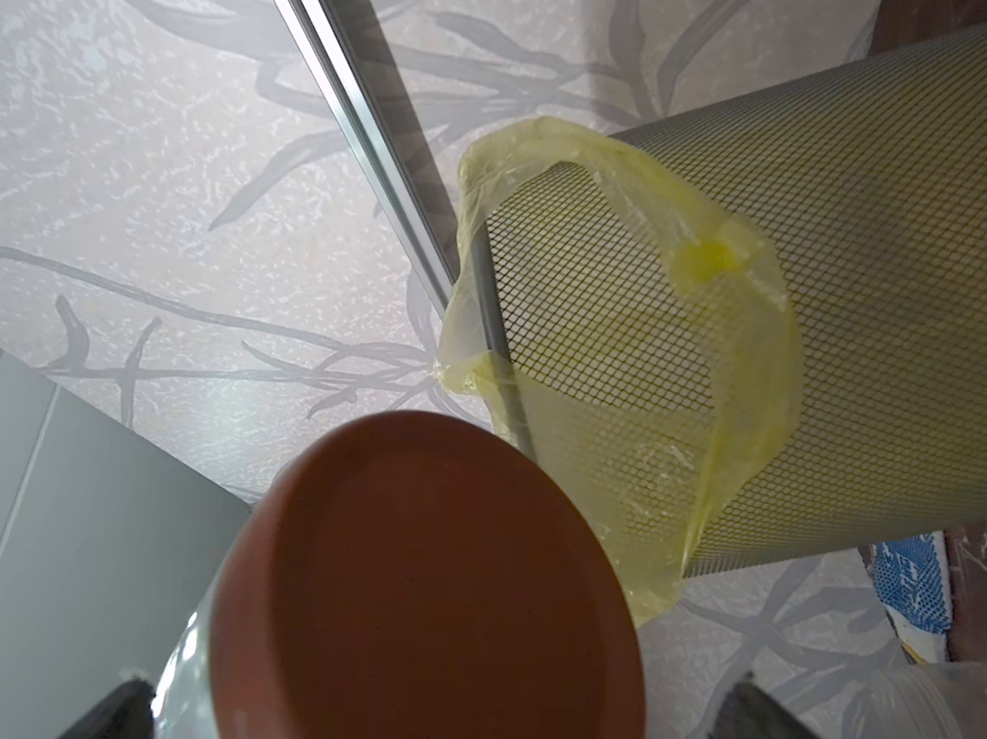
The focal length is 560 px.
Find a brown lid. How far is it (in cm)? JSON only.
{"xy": [429, 671], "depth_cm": 9.0}
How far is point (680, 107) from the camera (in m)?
0.497
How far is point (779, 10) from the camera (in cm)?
43.5
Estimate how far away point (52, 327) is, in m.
0.684
